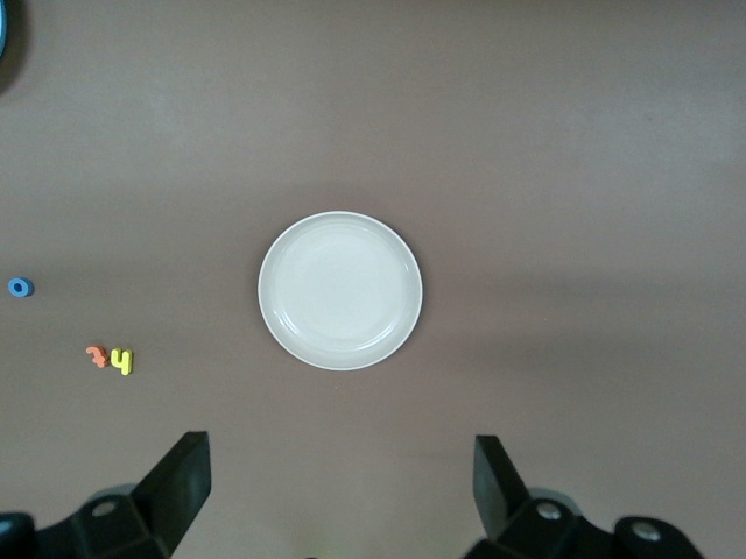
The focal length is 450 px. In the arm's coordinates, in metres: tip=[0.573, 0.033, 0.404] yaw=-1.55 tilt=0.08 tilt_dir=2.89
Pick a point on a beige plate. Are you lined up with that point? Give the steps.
Beige plate: pixel (339, 290)
Going straight down, the gripper lands at: (370, 267)
Gap right in the image ~ -0.040 m
Gap up in the image ~ -0.028 m
Image right, in the arm's axes = (cos(yaw), sin(yaw)) = (cos(-1.55), sin(-1.55)) = (0.021, -1.000)
Image up, in the arm's axes = (-sin(yaw), cos(yaw)) = (1.000, 0.021)
Move = gap right * image right + gap up * image up = -0.040 * (0.021, -1.000) + (-0.028) * (1.000, 0.021) = (-0.029, 0.039) m
New position = tip + move = (0.573, 0.033) + (-0.029, 0.039) = (0.544, 0.072) m
Distance to move = sqrt((-0.029)**2 + 0.039**2) = 0.049 m
Lined up (within 0.02 m)? 0.049 >= 0.02, so no
